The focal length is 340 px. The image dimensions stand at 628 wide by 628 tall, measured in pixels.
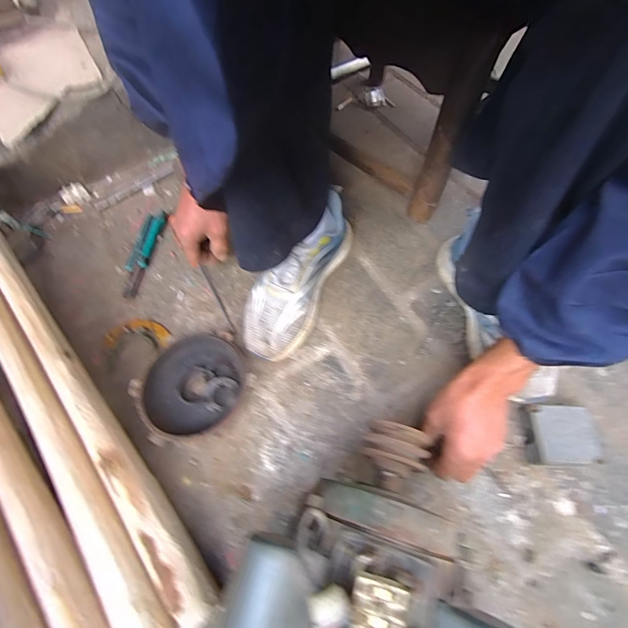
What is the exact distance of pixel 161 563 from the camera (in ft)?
1.186

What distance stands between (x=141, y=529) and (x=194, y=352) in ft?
0.755

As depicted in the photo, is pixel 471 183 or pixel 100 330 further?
pixel 471 183

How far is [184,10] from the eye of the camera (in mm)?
190

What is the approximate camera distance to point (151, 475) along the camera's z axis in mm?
414

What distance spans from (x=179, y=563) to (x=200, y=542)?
0.043 metres

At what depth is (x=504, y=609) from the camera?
377mm

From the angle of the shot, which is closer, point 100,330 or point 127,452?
point 127,452

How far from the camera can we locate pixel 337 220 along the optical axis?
51.0 centimetres

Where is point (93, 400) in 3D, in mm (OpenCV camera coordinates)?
(-281, 110, 432)

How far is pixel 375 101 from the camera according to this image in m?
0.784

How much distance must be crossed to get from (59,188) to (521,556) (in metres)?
0.971

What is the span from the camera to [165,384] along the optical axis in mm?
490

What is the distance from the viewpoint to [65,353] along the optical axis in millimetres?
447

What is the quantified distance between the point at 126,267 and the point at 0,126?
315 millimetres

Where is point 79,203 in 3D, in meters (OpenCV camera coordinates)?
(-0.475, -0.223, 0.685)

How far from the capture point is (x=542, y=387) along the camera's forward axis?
1.445 feet

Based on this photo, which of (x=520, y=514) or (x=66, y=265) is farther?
(x=66, y=265)

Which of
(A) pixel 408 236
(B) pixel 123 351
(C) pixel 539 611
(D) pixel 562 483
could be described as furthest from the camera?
(A) pixel 408 236

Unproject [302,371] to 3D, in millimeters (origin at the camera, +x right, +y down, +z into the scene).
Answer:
(-17, 85, 506)

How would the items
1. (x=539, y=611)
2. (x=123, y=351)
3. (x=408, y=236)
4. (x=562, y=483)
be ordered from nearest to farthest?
(x=539, y=611), (x=562, y=483), (x=123, y=351), (x=408, y=236)

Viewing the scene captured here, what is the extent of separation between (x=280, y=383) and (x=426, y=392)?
0.211 metres

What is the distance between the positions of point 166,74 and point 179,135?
0.039m
